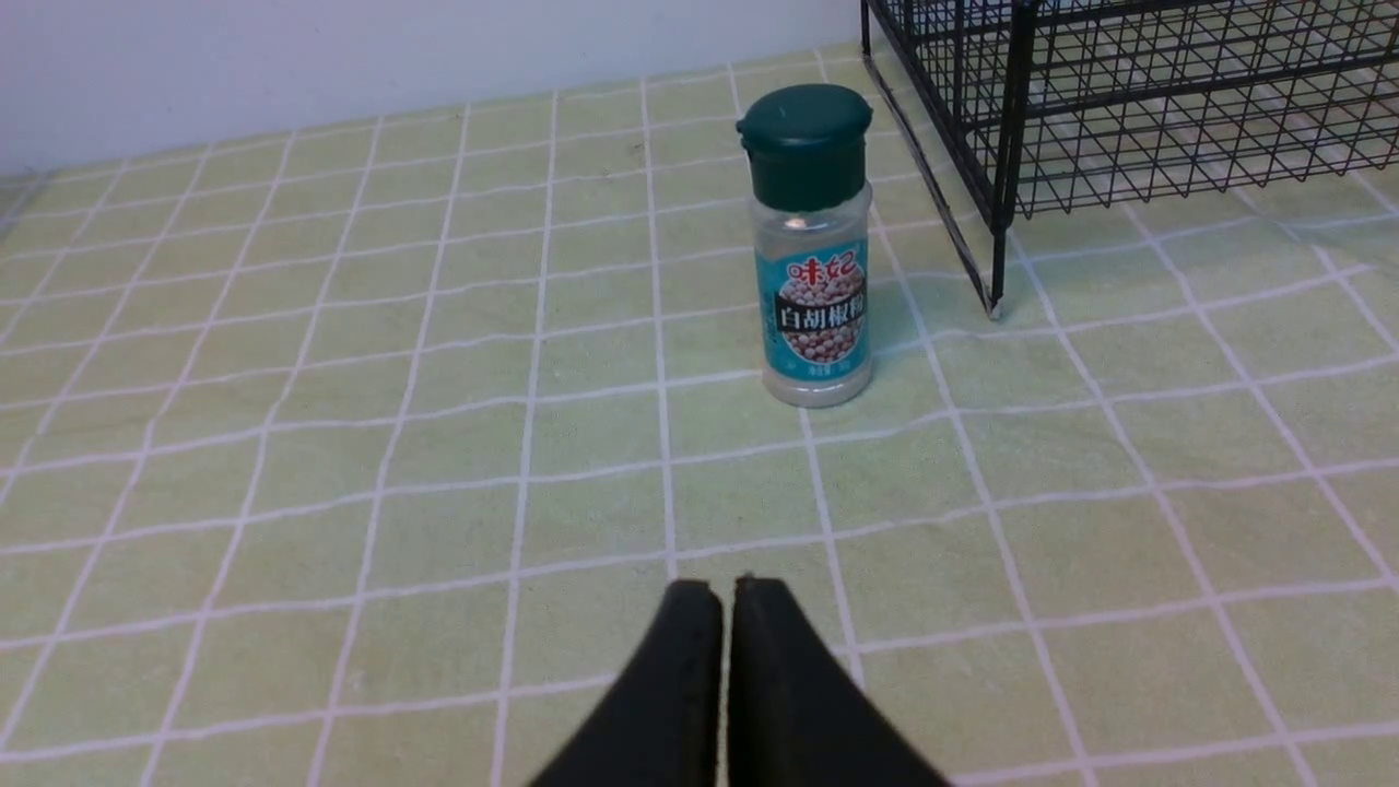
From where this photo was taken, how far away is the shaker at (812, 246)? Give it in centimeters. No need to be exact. 30 cm.
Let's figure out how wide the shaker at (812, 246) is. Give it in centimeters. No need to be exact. 4 cm.
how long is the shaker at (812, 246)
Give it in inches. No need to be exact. 4 in.
